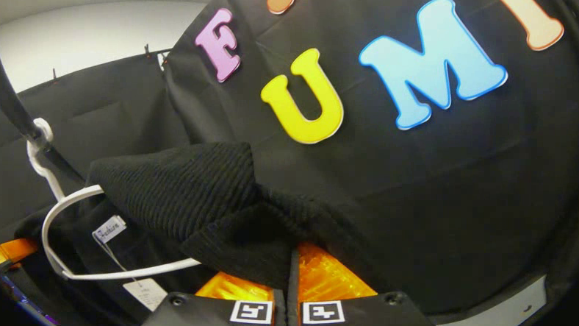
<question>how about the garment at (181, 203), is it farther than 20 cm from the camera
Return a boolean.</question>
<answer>false</answer>
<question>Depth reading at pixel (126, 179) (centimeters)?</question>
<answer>12.2 cm</answer>
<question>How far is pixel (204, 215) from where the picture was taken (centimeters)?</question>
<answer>11.1 cm</answer>
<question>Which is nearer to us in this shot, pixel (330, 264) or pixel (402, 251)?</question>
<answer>pixel (330, 264)</answer>
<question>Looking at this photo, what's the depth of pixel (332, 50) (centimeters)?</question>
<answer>69.4 cm</answer>
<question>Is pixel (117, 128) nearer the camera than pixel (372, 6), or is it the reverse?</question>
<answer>pixel (372, 6)</answer>
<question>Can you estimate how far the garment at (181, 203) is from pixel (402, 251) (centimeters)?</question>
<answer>86.6 cm</answer>
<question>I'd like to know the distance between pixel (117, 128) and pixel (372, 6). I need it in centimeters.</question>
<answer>129.5 cm</answer>
